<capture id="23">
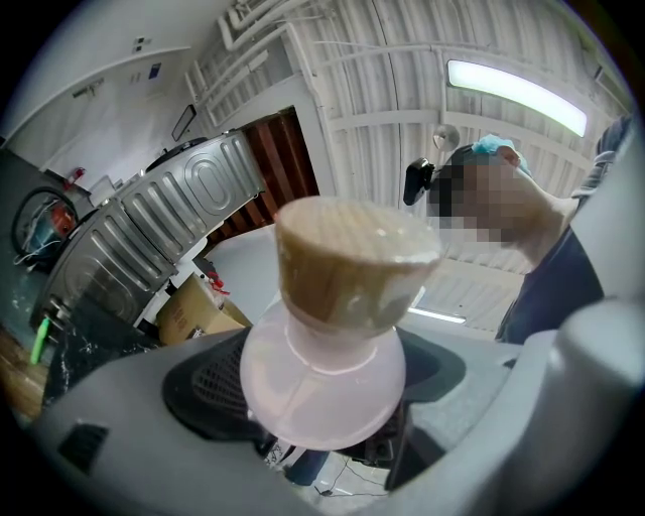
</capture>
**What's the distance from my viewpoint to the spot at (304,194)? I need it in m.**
1.82

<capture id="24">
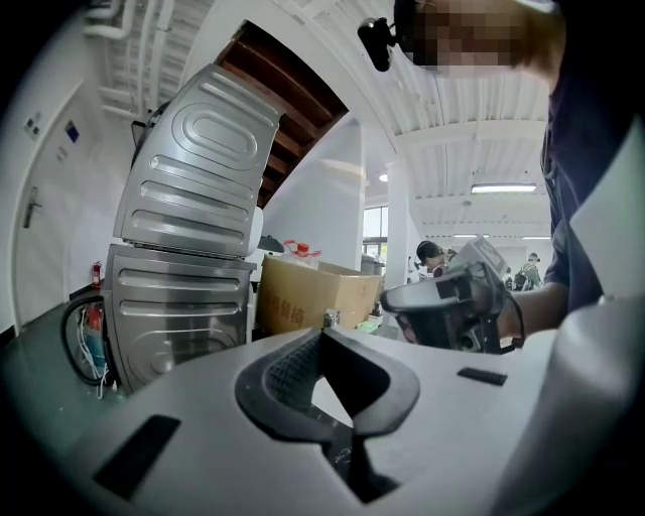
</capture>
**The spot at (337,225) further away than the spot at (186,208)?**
Yes

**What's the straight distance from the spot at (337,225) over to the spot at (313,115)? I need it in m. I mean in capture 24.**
1.18

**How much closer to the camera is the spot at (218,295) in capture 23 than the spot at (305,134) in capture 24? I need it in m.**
0.46

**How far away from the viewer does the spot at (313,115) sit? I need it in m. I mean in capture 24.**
1.22

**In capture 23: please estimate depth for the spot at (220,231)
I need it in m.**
2.04

